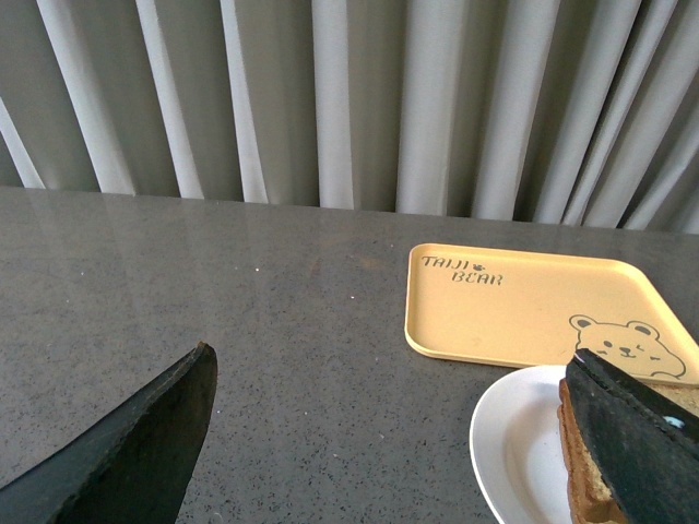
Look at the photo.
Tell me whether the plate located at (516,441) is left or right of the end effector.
Hmm, right.
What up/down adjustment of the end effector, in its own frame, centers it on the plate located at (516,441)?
Go 22.8 cm down.
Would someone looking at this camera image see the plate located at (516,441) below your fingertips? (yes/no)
Yes.
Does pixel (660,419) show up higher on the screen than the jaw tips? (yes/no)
No.
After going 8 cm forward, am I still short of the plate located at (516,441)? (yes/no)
Yes.
